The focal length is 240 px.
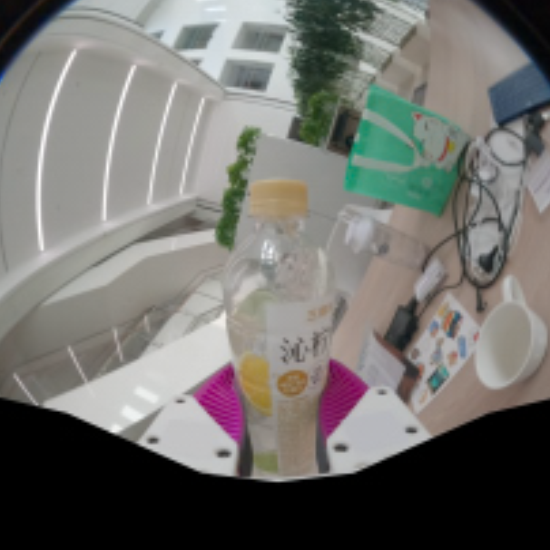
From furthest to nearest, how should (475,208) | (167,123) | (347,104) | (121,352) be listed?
(167,123) > (121,352) > (347,104) > (475,208)

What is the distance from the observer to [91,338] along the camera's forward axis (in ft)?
12.913

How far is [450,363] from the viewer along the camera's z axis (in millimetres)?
307

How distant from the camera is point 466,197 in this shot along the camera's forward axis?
0.344 m

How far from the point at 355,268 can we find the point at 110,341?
575.3 centimetres

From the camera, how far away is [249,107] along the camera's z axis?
691.3cm

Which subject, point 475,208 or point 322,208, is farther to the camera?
point 322,208

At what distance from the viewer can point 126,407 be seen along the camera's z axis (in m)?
2.746

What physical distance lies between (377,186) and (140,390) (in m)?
4.114

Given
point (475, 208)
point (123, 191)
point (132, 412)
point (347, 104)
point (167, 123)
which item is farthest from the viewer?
point (167, 123)

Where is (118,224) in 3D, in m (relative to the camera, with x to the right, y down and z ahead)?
(-3.906, -1.211, 4.900)

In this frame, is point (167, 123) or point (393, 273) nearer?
point (393, 273)

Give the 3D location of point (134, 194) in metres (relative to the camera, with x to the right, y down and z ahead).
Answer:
(-3.984, -2.229, 5.617)

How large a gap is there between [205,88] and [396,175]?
8611 mm

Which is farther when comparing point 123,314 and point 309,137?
point 123,314

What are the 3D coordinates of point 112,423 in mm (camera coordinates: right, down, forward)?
(-2503, 2331, 2410)

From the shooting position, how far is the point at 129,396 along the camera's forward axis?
9.571 feet

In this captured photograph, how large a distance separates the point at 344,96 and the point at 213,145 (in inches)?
277.09

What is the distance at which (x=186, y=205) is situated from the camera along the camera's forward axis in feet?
26.767

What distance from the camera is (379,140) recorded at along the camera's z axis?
39.5 centimetres

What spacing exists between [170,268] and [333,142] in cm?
532.4

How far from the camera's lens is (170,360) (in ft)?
12.119

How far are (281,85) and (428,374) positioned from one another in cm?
867.7
